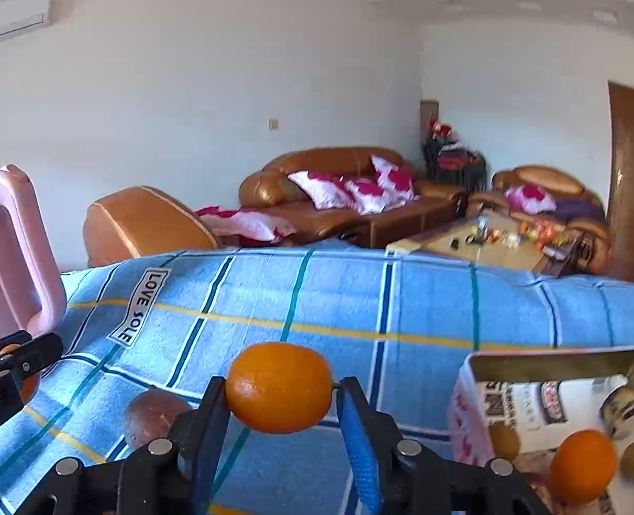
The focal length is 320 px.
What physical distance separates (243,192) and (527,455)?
2454 mm

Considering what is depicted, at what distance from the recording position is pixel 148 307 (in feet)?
0.93

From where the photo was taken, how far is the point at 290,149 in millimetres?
2698

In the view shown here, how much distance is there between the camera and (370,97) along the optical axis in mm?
3243

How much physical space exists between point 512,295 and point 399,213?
7.214 ft

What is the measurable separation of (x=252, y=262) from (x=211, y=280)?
0.141 ft

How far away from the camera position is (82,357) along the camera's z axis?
0.757ft

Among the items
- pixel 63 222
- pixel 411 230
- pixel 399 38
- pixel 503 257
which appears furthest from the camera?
pixel 399 38

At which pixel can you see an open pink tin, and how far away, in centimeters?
[471, 412], 14.5 centimeters

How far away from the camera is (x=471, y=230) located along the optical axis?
1688 mm

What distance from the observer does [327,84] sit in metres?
2.82

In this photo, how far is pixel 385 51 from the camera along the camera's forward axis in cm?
327.6

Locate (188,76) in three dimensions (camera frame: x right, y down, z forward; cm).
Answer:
(-87.0, -135.7, 194.0)

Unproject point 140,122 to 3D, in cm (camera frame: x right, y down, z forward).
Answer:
(-113.9, -95.7, 179.6)

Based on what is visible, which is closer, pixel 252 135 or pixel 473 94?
pixel 252 135

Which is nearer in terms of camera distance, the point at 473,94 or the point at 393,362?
the point at 393,362

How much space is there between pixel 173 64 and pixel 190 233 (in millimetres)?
1693

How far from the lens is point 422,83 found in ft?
12.76
